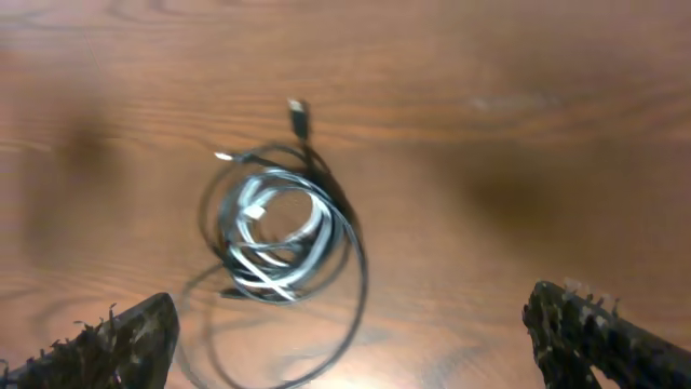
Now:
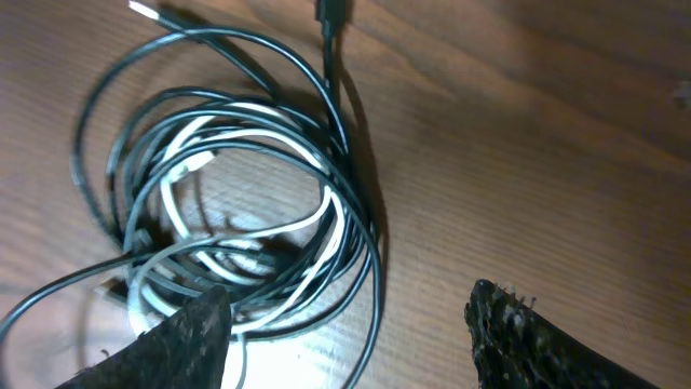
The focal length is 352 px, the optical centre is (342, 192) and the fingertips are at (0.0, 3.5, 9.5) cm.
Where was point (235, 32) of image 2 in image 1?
[261, 151]
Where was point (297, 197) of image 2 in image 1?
[305, 214]
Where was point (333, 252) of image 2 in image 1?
[328, 234]
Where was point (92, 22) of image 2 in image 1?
[197, 171]
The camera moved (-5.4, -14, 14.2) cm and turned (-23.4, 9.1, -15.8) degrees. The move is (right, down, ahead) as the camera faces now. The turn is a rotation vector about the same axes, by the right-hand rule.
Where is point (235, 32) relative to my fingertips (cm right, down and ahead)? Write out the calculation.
Same point in image 1: (261, 151)
Lens distortion: small
With the camera's turn undone = (261, 151) rotated by (23.4, -9.1, 15.8) degrees = (221, -53)
Disparity in y = -53 - 32 = -85 px
Pixels from centre = -53 - 192 = -245 px
Depth = (focal length * move down - pixels from centre * move ahead) / disparity = (352 * (-14) - (-245) * 14.2) / (-85) = (-4928 - (-3479)) / (-85) = -1449 / (-85) = 17.0 cm
Right of the camera = (x - centre x) * depth / focal length = (235 - 342) * 17.0 / 352 = -5.2 cm
Down from the camera = (y - centre y) * depth / focal length = (32 - 192) * 17.0 / 352 = -7.7 cm
Offset = (right, down, depth) - fingertips = (-5.2, -7.7, 17.0) - (0.0, 3.5, 9.5) = (-5.2, -11.2, 7.5) cm
Between the fingers? no
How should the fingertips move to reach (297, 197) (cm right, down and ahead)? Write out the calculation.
Same point in image 1: (305, 214)
Lens distortion: small
With the camera's turn undone = (305, 214) rotated by (23.4, -9.1, 15.8) degrees = (259, 44)
Disparity in y = 44 - 197 = -153 px
Pixels from centre = 44 - 192 = -148 px
Depth = (focal length * move down - pixels from centre * move ahead) / disparity = (352 * (-14) - (-148) * 14.2) / (-153) = (-4928 - (-2101.6)) / (-153) = -2826.4 / (-153) = 18.5 cm
Right of the camera = (x - centre x) * depth / focal length = (297 - 342) * 18.5 / 352 = -2.4 cm
Down from the camera = (y - centre y) * depth / focal length = (197 - 192) * 18.5 / 352 = 0.3 cm
Offset = (right, down, depth) - fingertips = (-2.4, 0.3, 18.5) - (0.0, 3.5, 9.5) = (-2.4, -3.2, 9.0) cm
Between the fingers? no
